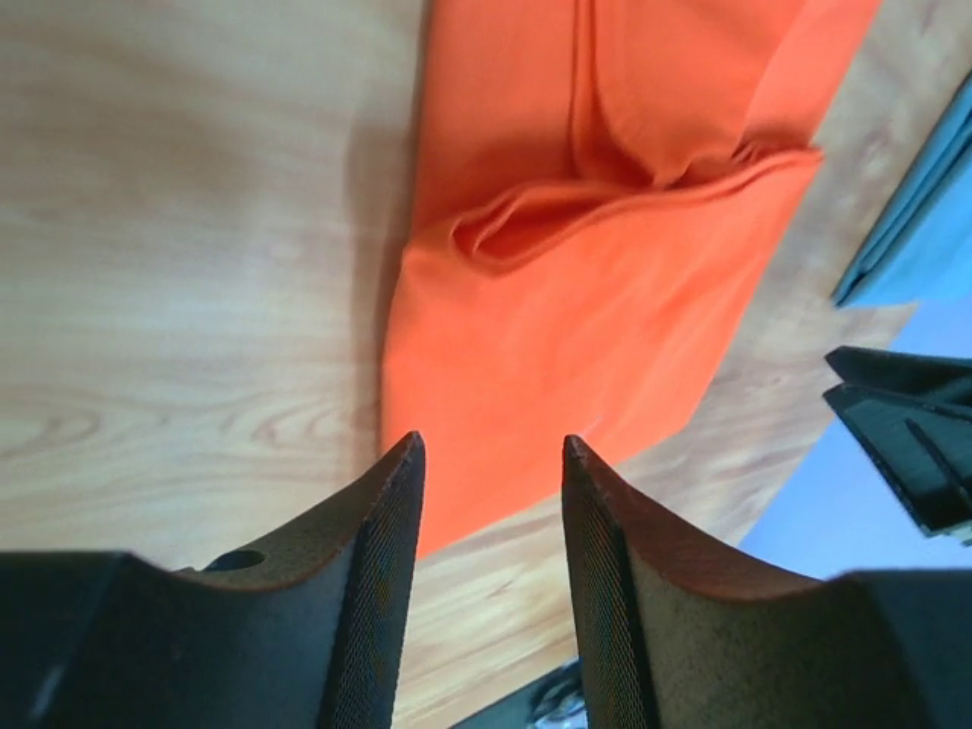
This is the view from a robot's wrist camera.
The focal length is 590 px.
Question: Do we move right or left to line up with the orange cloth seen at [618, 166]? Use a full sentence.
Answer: Compared with the jaws, the orange cloth seen at [618, 166] is off to the right.

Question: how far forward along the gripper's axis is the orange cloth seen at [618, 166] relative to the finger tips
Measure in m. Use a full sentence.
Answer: In the pointing direction, the distance still to close between the jaws and the orange cloth seen at [618, 166] is 0.115 m.

